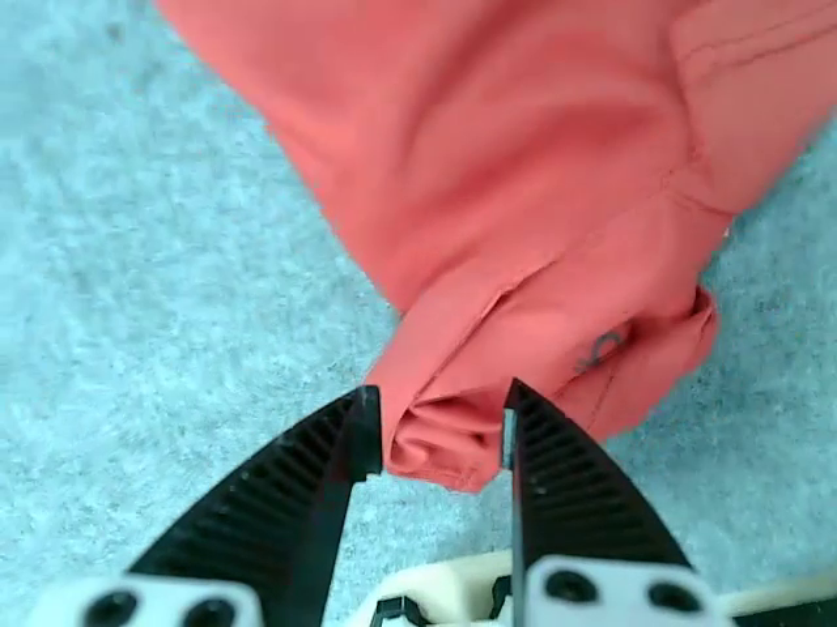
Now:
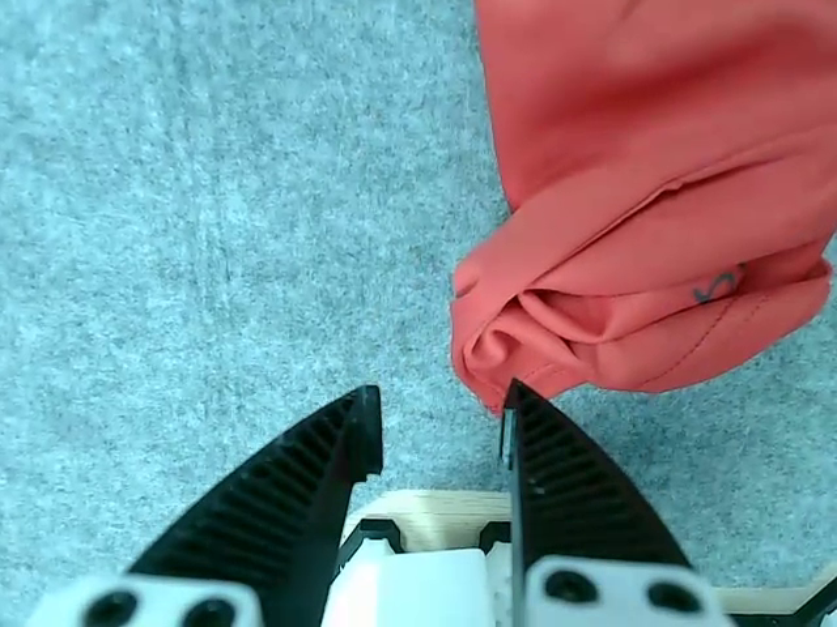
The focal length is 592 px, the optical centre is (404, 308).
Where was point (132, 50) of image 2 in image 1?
[39, 278]
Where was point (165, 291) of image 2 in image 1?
[136, 457]
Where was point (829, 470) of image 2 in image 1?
[816, 459]
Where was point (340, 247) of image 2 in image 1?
[267, 384]
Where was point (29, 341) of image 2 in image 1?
[45, 523]
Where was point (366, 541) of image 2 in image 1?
[385, 621]
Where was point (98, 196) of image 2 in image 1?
[54, 397]
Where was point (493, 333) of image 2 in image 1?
[405, 440]
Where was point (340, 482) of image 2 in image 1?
on the gripper
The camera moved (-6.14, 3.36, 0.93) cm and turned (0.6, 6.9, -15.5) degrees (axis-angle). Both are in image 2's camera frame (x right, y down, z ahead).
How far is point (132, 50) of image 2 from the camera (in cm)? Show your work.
In image 1: (39, 278)
Lens distortion: small
Corrected for the turn = (39, 278) rotated by (-0.6, -6.9, 15.5) degrees = (-43, 167)
Disparity in x = -43 - 132 = -175 px
Pixels from centre = -43 - 404 = -447 px
Depth = (focal length · move right - pixels from centre · move ahead) / disparity = (592 · (-6.14) - (-447) · 0.93) / (-175) = (-3634.88 - (-415.71)) / (-175) = -3219.17 / (-175) = 18.4 cm
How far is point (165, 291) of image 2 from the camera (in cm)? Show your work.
In image 1: (136, 457)
Lens distortion: small
Corrected for the turn = (136, 457) rotated by (-0.6, -6.9, 15.5) degrees = (11, 381)
Disparity in x = 11 - 165 = -154 px
Pixels from centre = 11 - 404 = -393 px
Depth = (focal length · move right - pixels from centre · move ahead) / disparity = (592 · (-6.14) - (-393) · 0.93) / (-154) = (-3634.88 - (-365.49)) / (-154) = -3269.39 / (-154) = 21.2 cm
